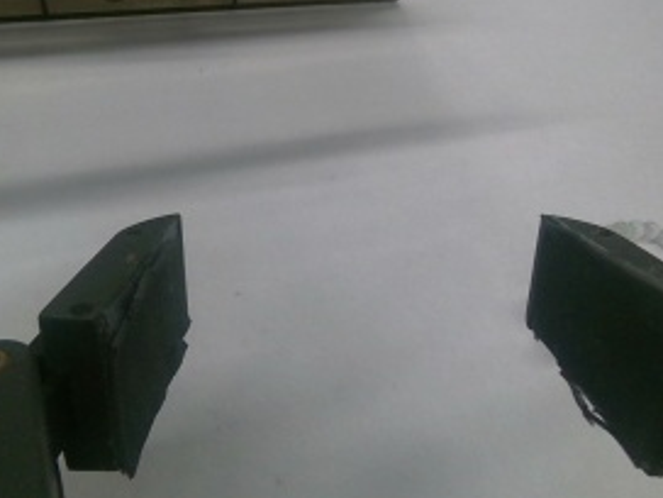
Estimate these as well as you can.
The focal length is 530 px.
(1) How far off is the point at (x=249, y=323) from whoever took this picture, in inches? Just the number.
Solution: 5.2
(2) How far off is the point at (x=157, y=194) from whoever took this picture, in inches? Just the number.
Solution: 6.0
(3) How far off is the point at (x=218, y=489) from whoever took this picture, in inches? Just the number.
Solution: 4.2
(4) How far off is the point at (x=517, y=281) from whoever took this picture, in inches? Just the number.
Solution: 6.3
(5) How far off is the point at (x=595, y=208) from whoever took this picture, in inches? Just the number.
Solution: 7.4
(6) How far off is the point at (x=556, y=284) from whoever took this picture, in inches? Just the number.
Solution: 3.7
